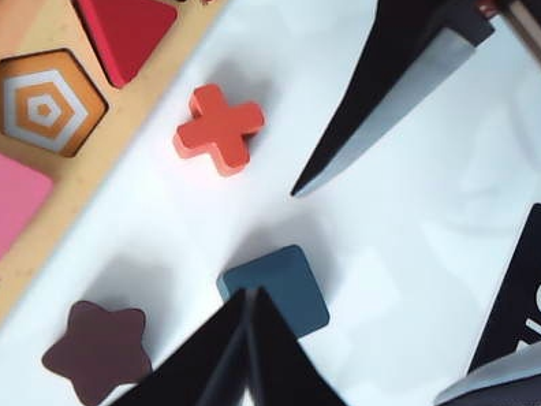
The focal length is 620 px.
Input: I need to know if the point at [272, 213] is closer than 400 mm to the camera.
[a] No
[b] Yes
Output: b
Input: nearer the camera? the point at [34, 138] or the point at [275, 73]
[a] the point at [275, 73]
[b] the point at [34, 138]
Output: b
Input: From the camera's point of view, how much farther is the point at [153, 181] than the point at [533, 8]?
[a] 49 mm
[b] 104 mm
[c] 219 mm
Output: b
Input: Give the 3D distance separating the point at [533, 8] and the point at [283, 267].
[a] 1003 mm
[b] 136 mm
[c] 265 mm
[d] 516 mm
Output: b
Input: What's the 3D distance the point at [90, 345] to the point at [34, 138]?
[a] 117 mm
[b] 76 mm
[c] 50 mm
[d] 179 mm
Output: b
